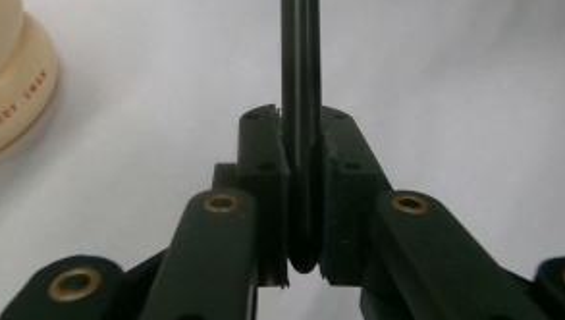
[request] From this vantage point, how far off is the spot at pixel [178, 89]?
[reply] approximately 221 millimetres
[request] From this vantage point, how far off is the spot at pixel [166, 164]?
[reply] approximately 194 millimetres
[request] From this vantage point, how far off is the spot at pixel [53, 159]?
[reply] approximately 198 millimetres
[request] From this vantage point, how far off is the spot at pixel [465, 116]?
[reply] approximately 204 millimetres
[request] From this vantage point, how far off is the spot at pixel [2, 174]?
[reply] approximately 194 millimetres
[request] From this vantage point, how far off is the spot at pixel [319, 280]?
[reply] approximately 160 millimetres
